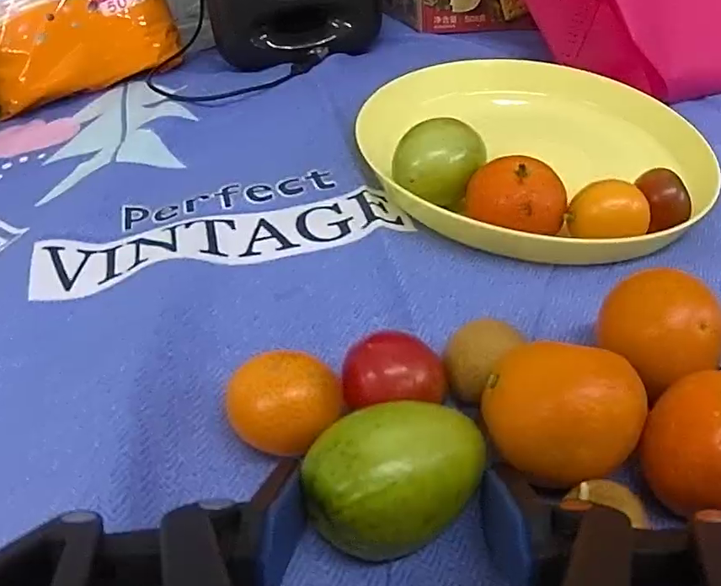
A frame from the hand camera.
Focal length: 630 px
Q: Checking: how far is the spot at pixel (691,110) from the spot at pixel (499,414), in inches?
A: Just about 12.2 inches.
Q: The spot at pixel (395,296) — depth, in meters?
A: 0.229 meters or so.
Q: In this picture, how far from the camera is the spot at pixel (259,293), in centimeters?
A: It's roughly 23.5 centimeters from the lens.
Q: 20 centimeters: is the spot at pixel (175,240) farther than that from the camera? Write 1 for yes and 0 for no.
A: 1
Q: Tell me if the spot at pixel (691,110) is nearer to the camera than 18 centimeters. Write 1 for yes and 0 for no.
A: 0
